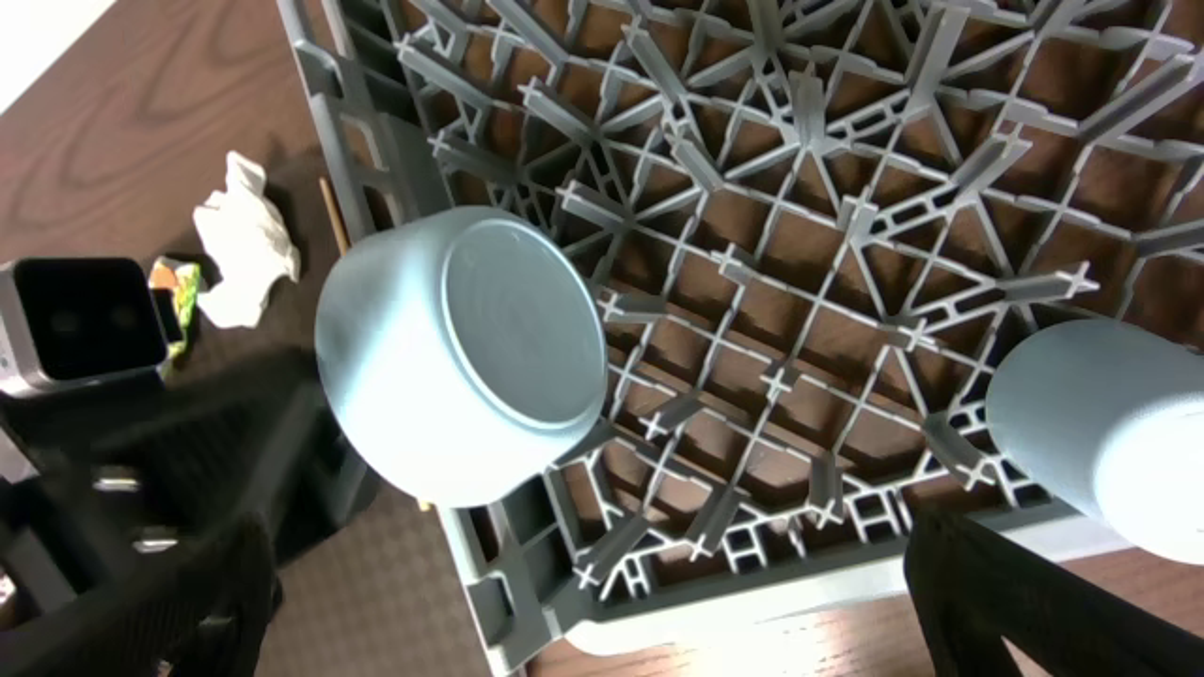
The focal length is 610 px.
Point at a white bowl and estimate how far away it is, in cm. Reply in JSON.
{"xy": [458, 331], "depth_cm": 19.3}
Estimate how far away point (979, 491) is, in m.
0.287
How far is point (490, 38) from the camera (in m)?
0.374
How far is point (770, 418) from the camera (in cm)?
32.5
